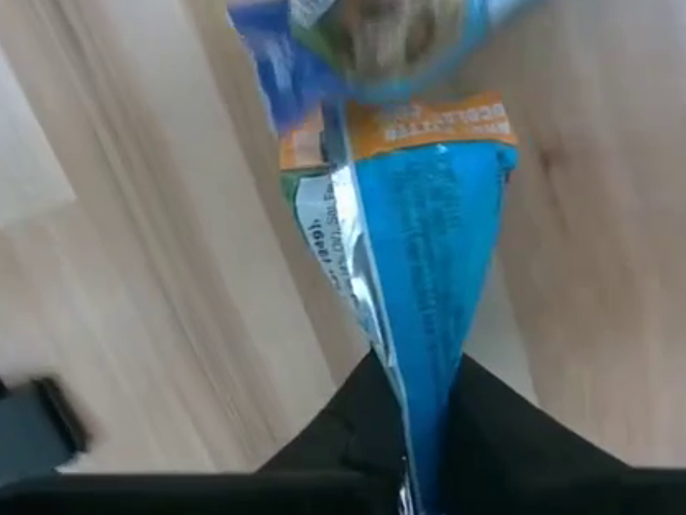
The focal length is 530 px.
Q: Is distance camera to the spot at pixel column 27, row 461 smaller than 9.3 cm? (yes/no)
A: No
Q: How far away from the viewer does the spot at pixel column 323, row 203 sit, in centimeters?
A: Approx. 7.9 cm
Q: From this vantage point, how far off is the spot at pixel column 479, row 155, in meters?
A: Approx. 0.073 m
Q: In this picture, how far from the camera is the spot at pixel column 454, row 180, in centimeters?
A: Approx. 7.2 cm
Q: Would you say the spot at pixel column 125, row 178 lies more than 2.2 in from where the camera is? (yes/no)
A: Yes
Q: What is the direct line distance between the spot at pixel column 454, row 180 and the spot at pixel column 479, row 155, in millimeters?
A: Approx. 5 mm
